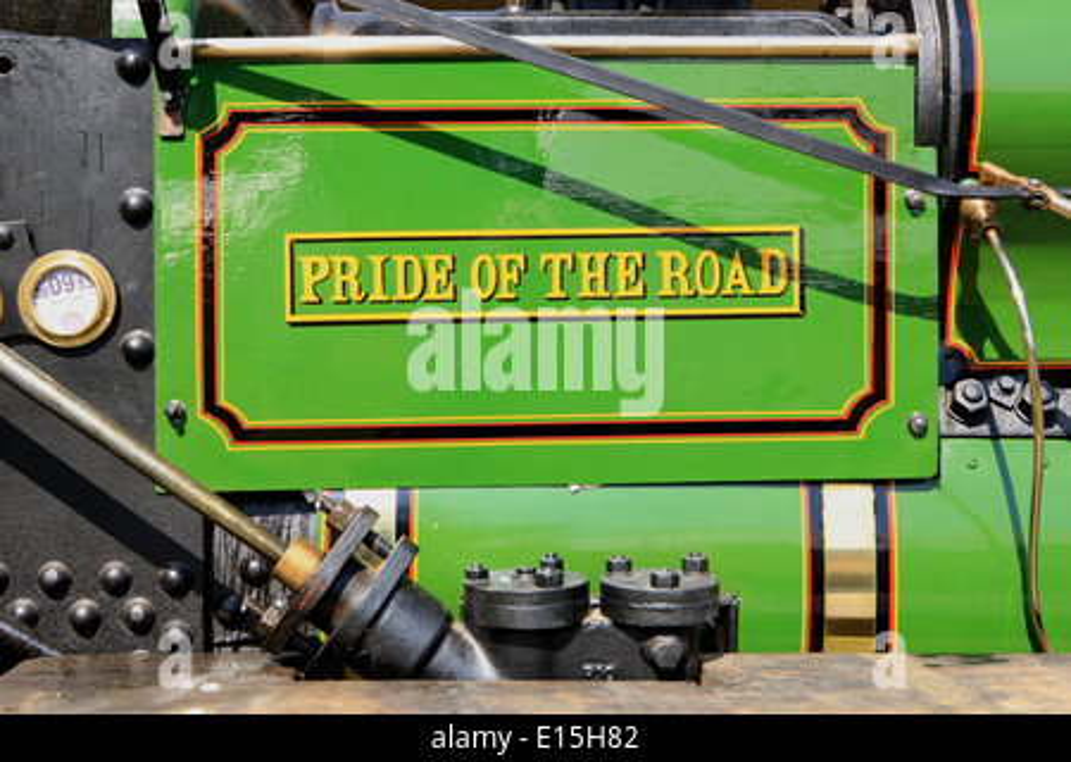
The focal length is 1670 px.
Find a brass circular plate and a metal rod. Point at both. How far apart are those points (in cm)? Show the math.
Brass circular plate: at (67, 298), depth ≈ 153.0 cm
Metal rod: at (555, 41), depth ≈ 153.5 cm
Difference across the image ≈ 50.5 cm
Depth difference = 153.5 - 153.0 = 0.5 cm
Distance = sqrt(difference across the image^2 + depth difference^2) = sqrt(50.5^2 + 0.5^2) = 50.5 cm
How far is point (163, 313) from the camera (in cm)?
153.0
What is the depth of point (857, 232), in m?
1.552
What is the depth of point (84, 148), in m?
1.534
